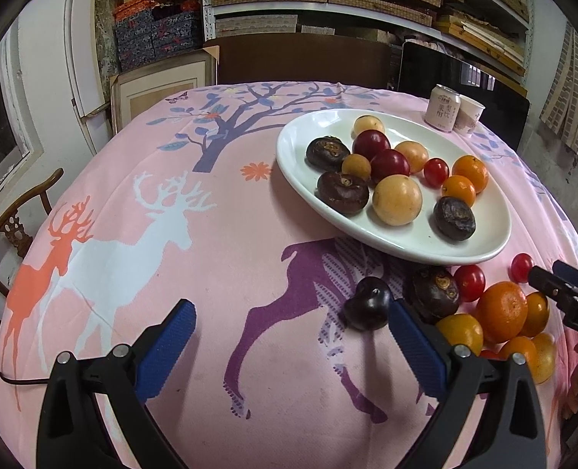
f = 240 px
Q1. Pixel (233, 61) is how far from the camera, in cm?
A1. 86 centimetres

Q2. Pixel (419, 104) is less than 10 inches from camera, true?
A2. Nope

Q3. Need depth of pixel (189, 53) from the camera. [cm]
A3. 80 centimetres

